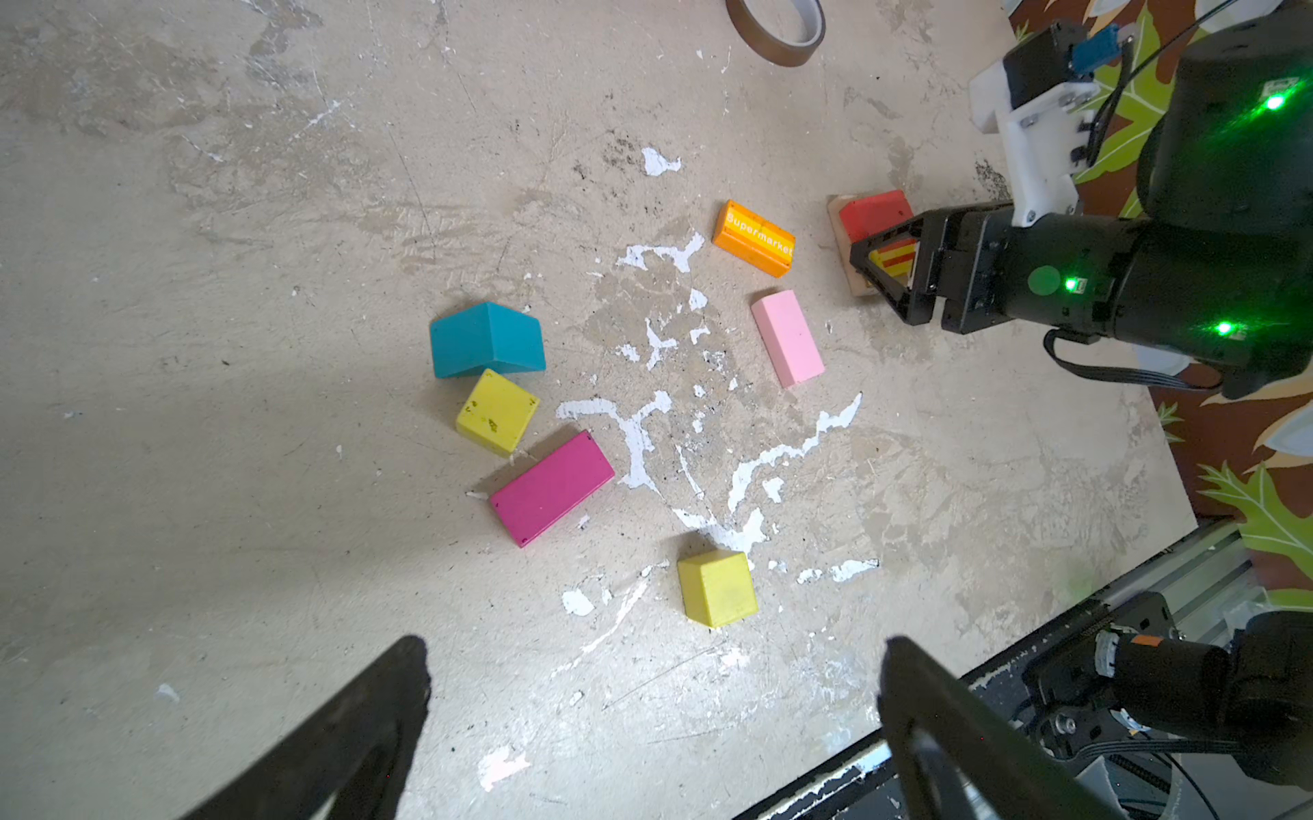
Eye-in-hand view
Question: Jaw opening for the yellow-green cube @ column 718, row 593 in cm? Format: JSON
Answer: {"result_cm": 3.9}

Question: Quick one: is the magenta block @ column 572, row 473 under 5 cm wide? Format: JSON
Answer: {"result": true}

Question: Which is farther away in this picture, the tape roll or the magenta block @ column 572, row 473? Format: JSON
Answer: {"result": "tape roll"}

Question: Find the true width of the teal block @ column 489, row 337. (in cm) Format: JSON
Answer: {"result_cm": 3.2}

Question: So how long's the magenta block @ column 572, row 473 in cm? Format: JSON
Answer: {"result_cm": 6.0}

Question: Estimate the actual length of the teal block @ column 489, row 337. (in cm) Format: JSON
Answer: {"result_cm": 5.7}

Question: I want to know how far the yellow-green cube @ column 718, row 593 is from the camera. (in cm) Format: JSON
Answer: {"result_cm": 24.3}

Question: Give me the range from the camera to the teal block @ column 489, row 337. (in cm) Format: JSON
Answer: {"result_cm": 22.9}

